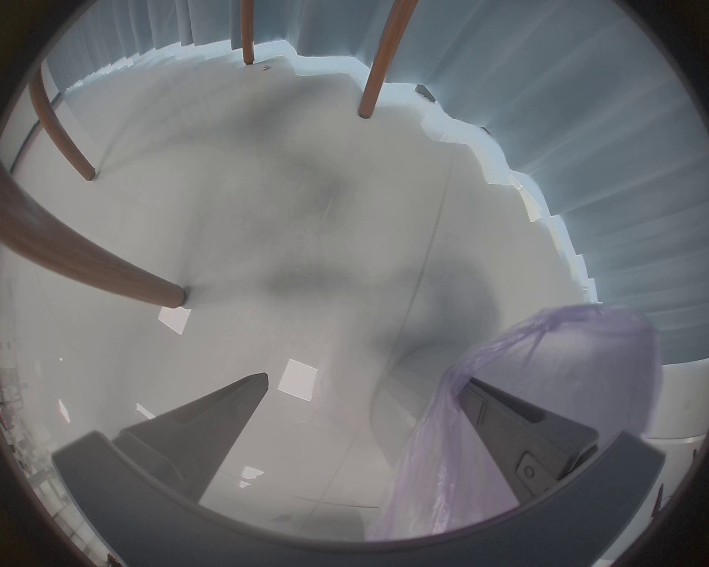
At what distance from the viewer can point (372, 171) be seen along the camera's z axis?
26.6cm

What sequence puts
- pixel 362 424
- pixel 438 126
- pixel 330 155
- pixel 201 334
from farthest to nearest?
1. pixel 438 126
2. pixel 330 155
3. pixel 362 424
4. pixel 201 334

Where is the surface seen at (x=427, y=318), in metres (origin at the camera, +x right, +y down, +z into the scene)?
(0.102, 0.048, 0.257)

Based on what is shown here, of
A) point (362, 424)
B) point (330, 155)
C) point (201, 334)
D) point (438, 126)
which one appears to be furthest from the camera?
point (438, 126)

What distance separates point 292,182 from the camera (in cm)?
23.1

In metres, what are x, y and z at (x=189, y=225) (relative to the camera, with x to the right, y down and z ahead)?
(-0.209, -0.074, 0.189)

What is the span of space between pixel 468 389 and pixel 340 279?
7.12 inches

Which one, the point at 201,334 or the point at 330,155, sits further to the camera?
the point at 330,155

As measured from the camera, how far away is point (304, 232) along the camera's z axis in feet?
0.74

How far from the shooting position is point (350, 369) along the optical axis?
220 mm

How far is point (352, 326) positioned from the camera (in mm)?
227

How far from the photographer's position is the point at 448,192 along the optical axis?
305 mm

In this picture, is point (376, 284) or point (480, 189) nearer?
point (376, 284)

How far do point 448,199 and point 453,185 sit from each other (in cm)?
4.2

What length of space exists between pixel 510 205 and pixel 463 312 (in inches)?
12.79

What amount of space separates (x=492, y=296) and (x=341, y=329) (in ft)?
0.94

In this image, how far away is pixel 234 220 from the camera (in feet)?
0.68

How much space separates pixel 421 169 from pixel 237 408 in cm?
38.0

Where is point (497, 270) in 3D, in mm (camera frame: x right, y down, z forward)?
(276, -25, 317)

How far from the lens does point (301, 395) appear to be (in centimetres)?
20.1

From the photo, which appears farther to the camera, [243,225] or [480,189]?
[480,189]

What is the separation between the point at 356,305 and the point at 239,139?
11.85 inches

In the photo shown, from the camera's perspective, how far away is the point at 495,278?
0.31 m
